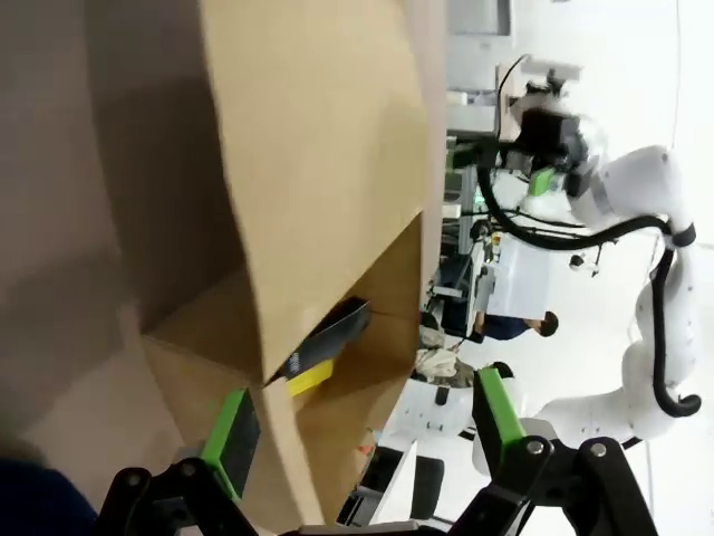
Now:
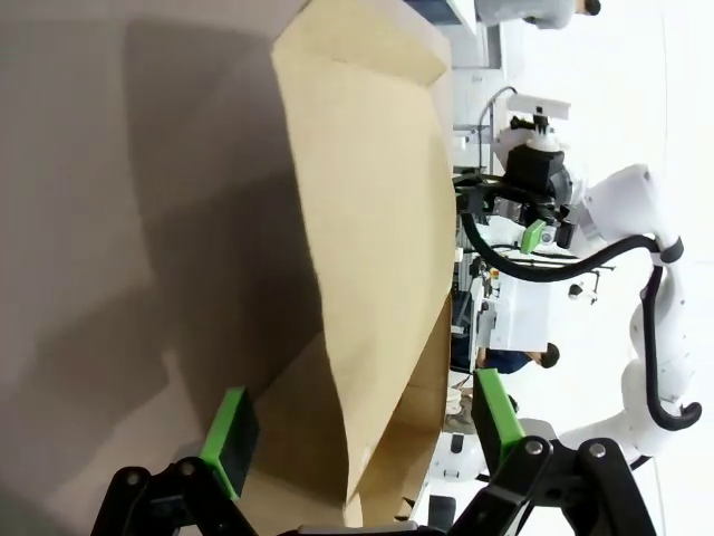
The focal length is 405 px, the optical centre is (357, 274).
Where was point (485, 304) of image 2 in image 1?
[485, 268]
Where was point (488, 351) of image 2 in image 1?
[486, 316]
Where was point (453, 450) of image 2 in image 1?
[437, 402]
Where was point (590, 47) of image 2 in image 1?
[601, 19]
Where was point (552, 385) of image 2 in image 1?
[551, 354]
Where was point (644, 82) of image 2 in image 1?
[654, 57]
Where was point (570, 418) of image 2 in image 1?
[567, 387]
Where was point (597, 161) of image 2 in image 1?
[604, 133]
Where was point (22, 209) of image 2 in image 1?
out of view
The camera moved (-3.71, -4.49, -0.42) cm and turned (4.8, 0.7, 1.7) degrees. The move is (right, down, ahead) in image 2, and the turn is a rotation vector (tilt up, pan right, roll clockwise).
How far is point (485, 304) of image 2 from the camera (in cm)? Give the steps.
Same point in image 1: (485, 268)
Lens distortion: small
With the camera's turn undone = (485, 268) rotated by (-4.8, -0.7, -1.7) degrees = (480, 298)
Parallax in y = 298 - 304 = -6 px, too small to triangulate
Depth by eye ≈ 257.4 cm
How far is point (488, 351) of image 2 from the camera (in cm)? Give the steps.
Same point in image 1: (486, 316)
Lens distortion: small
With the camera's turn undone = (486, 316) rotated by (-4.8, -0.7, -1.7) degrees = (484, 347)
Parallax in x = 484 - 488 = -4 px, too small to triangulate
Depth by eye ≈ 267.7 cm
